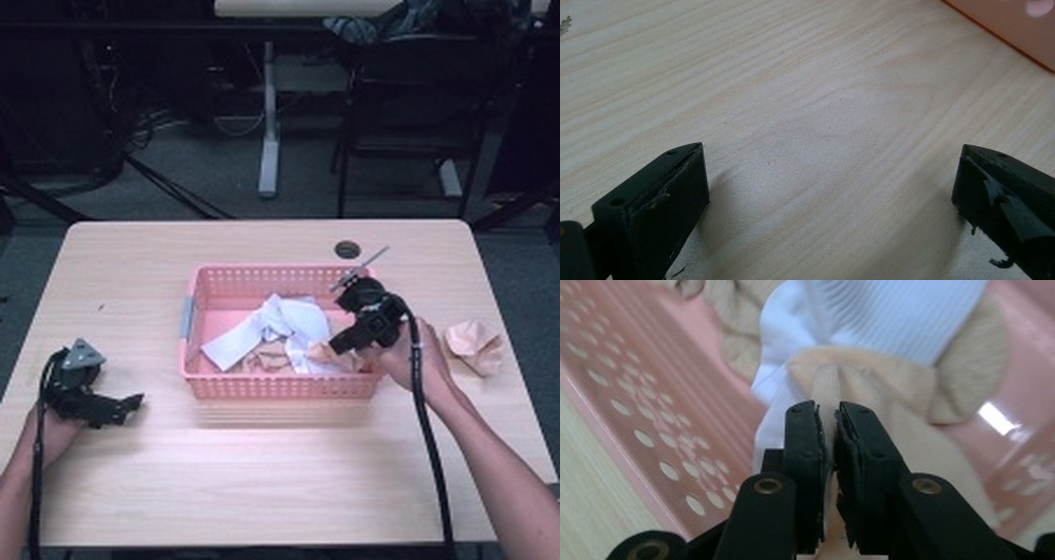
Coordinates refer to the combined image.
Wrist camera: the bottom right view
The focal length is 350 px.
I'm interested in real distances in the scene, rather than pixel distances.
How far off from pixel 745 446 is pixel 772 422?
30 mm

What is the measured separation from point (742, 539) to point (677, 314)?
173mm

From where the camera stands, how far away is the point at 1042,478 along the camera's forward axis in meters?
0.14

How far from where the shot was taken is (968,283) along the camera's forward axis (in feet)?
0.54

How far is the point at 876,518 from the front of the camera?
78 mm

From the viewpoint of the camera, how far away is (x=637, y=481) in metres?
0.11

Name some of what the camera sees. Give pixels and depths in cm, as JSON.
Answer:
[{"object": "basket wall", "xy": [617, 377], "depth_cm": 14.0}, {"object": "beige cloth", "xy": [890, 386], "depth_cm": 15.2}]

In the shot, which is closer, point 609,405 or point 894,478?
point 894,478

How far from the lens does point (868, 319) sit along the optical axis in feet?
0.53

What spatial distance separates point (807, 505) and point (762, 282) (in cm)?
12.7

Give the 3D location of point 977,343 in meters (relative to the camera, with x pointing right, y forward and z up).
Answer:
(0.081, 0.168, 0.036)

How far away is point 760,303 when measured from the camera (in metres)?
0.17

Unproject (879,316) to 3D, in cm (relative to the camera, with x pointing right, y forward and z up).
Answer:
(3.3, 16.3, 4.8)

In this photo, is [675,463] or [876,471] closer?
[876,471]

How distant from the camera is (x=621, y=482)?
19.2 cm

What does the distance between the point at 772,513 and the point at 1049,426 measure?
158 mm

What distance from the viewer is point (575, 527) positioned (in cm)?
19.2

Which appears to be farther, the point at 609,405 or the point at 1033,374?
the point at 1033,374
